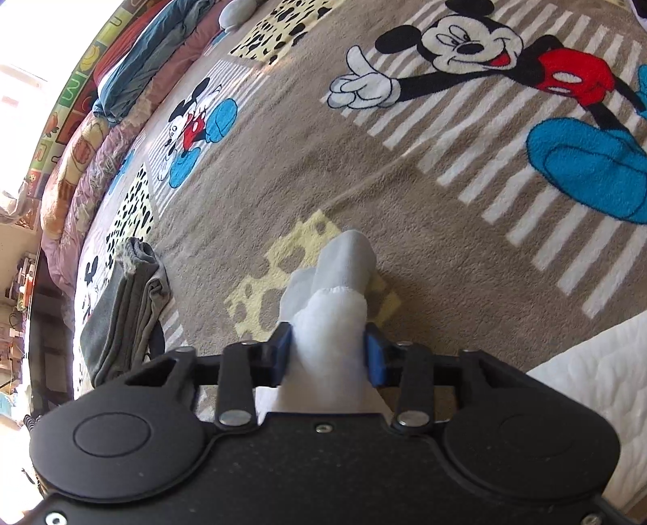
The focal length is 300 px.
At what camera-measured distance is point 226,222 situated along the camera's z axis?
33.5cm

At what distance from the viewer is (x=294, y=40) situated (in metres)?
0.389

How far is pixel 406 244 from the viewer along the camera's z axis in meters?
0.210

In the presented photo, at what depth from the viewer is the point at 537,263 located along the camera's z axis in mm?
154

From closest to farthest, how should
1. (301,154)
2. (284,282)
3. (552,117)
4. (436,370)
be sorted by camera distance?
1. (436,370)
2. (552,117)
3. (284,282)
4. (301,154)

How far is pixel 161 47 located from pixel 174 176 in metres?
0.654

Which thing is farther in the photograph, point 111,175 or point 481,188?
point 111,175

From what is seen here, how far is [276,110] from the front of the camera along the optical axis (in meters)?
0.345

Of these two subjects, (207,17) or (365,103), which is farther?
(207,17)

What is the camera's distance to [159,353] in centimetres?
34.9

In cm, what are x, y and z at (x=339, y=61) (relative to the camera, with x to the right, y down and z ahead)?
(1.8, -24.4, 31.1)

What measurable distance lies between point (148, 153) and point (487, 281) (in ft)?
2.560

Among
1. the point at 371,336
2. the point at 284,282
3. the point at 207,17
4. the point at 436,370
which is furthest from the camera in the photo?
the point at 207,17

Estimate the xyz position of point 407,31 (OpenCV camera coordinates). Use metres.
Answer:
(0.095, -0.262, 0.263)

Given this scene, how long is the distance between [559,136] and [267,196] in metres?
0.276

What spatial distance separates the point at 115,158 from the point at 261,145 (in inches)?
32.52

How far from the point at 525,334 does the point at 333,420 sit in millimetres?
149

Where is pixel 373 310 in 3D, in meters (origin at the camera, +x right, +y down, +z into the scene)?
(0.035, 0.036, 0.211)

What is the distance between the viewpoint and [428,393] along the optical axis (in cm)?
6.9

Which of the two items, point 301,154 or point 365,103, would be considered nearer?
point 365,103

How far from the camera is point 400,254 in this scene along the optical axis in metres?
0.211

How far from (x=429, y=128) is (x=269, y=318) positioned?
0.704ft

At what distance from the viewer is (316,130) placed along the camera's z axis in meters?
0.293
